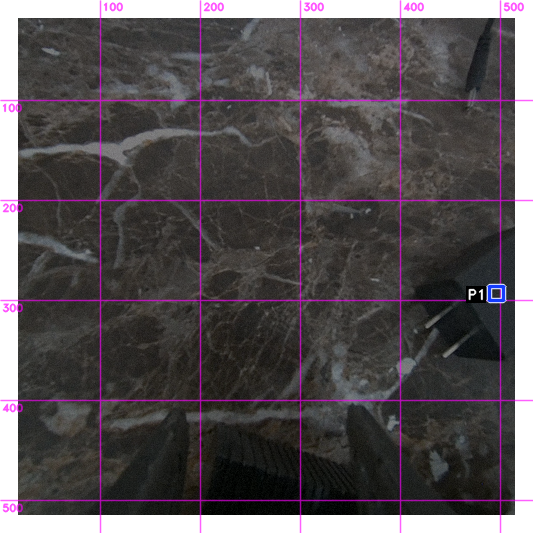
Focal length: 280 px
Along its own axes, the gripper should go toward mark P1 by 3.6 in right and 1.2 in up.
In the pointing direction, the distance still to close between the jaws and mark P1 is 1.2 in.
